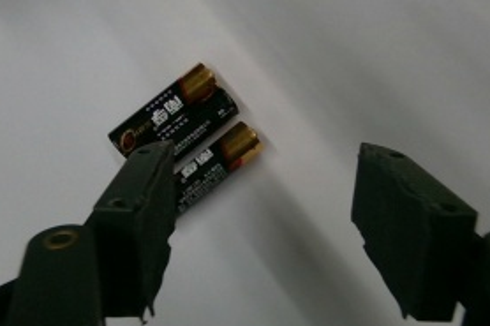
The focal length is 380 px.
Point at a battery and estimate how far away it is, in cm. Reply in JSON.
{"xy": [233, 150], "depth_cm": 14.7}
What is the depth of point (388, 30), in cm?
16.6
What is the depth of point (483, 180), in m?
0.142
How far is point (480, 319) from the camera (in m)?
0.063
